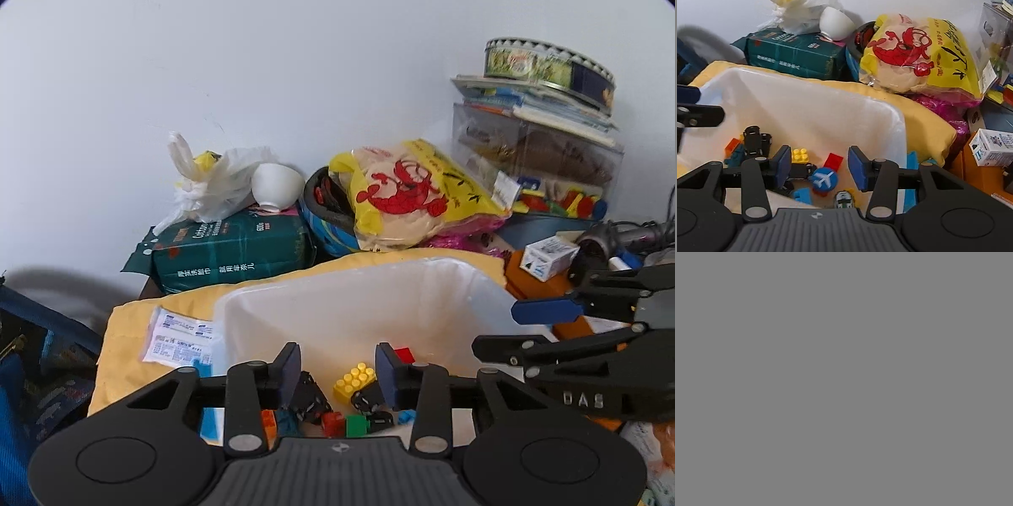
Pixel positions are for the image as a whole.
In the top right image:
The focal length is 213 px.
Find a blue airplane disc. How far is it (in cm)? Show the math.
Position in the image: (825, 179)
Edges: (811, 185), (837, 175)
Size in pixels = √((837 − 811)² + (185 − 175)²) = 28 px
True size ≈ 4.1 cm
Depth = focal length × true size / size in pixels = 213 × 4.1 / 28 = 31.2 cm
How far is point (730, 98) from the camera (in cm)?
32.2
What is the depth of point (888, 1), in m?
0.526
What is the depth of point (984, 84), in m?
0.293
